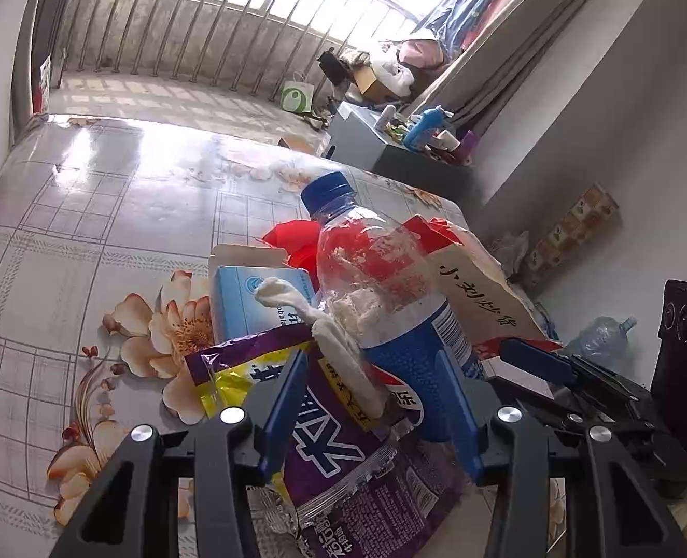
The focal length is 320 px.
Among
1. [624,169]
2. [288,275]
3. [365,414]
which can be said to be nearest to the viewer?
[365,414]

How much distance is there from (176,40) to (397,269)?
2306mm

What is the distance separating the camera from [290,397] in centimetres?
10.0

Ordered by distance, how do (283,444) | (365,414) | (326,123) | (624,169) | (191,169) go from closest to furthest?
(283,444), (365,414), (191,169), (624,169), (326,123)

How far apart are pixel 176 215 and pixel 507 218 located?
163.6 cm

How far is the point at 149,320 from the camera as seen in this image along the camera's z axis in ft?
0.669

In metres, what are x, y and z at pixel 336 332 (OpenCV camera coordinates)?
(-0.004, 0.031, 0.185)

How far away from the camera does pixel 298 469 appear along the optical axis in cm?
14.2

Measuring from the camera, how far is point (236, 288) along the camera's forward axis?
216 mm

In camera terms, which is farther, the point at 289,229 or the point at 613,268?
the point at 613,268

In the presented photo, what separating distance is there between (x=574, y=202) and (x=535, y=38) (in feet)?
3.139

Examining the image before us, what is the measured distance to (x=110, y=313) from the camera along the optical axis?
0.189 m

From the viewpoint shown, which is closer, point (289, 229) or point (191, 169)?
point (289, 229)

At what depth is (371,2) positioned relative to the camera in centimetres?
160.3

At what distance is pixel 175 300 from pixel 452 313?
204 mm

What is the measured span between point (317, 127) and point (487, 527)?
2191mm

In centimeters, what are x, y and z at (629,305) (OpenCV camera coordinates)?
(153.3, 15.2, 119.7)

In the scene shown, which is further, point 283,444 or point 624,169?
point 624,169

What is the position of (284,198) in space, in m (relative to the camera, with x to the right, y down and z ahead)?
(-0.073, -0.098, 0.379)

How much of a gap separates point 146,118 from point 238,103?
70.9 cm

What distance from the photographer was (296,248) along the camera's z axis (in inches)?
11.29

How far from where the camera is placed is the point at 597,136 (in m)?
1.190

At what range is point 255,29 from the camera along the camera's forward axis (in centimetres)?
158.2
